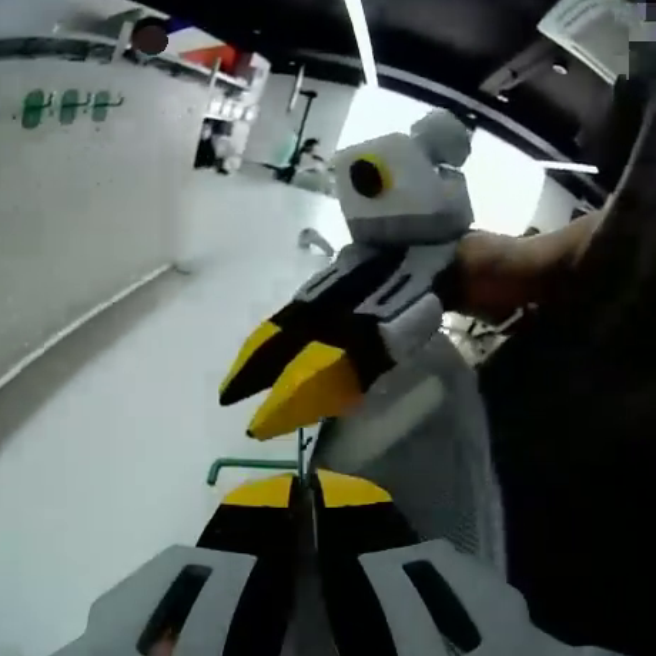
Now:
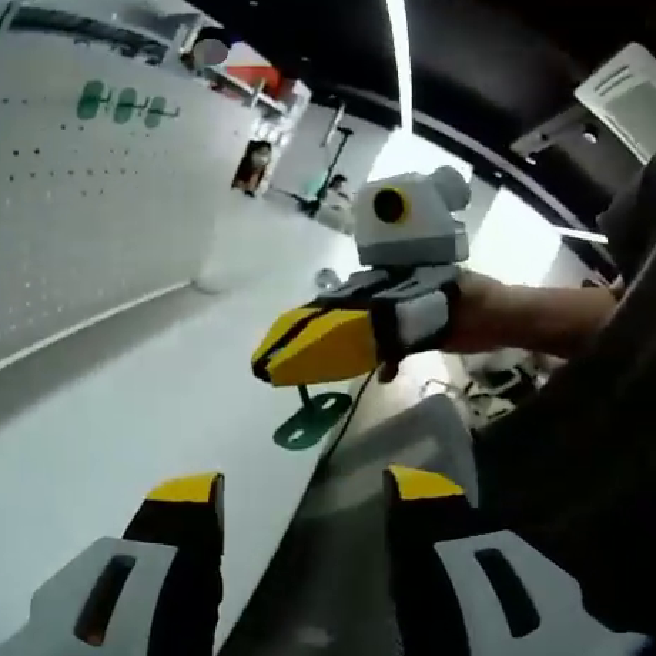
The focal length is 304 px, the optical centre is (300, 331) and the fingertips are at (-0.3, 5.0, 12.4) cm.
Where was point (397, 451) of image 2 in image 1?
[403, 398]
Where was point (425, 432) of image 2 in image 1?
[428, 374]
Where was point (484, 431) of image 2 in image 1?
[489, 364]
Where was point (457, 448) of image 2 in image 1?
[461, 386]
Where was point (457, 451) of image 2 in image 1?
[461, 389]
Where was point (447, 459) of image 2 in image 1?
[451, 397]
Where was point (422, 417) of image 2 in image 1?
[423, 358]
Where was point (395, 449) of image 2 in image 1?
[401, 396]
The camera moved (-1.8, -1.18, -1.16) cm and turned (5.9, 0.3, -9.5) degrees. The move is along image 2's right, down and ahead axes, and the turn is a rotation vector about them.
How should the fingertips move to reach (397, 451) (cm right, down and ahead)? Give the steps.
Match in image 1: (403, 398)
Lens distortion: too large to triangulate
Estimated depth ≈ 31.1 cm
Right of the camera ≈ 10.9 cm
Down from the camera ≈ 13.5 cm
From the fingertips = (right, down, depth) - fingertips = (10.9, 13.5, 31.1) - (-0.3, 5.0, 12.4) = (11.2, 8.5, 18.7) cm
Between the fingers? no
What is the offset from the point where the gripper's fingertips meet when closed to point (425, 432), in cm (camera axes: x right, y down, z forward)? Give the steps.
Match in image 1: (428, 374)
Lens distortion: too large to triangulate
Estimated depth ≈ 29.1 cm
Right of the camera ≈ 13.4 cm
Down from the camera ≈ 10.8 cm
From the fingertips = (right, down, depth) - fingertips = (13.4, 10.8, 29.1) - (-0.3, 5.0, 12.4) = (13.7, 5.8, 16.7) cm
Between the fingers? no
